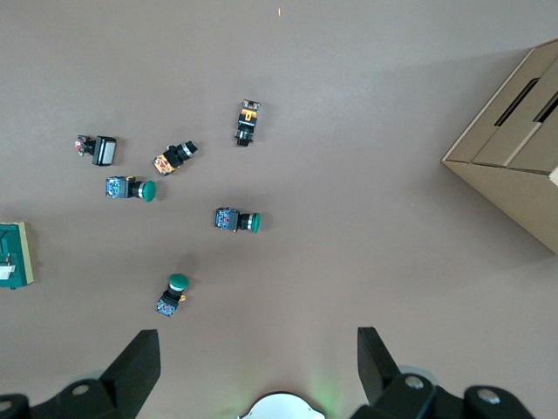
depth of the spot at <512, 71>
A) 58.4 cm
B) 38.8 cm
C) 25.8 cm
A

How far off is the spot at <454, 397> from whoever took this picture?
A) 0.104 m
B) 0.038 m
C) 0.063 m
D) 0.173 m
A

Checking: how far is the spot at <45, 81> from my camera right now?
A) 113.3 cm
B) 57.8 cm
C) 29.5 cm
B

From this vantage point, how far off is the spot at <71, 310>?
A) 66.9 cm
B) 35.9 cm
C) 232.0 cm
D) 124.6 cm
A

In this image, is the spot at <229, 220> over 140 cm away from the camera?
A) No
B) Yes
A

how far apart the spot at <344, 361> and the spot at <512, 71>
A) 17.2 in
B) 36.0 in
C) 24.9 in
C

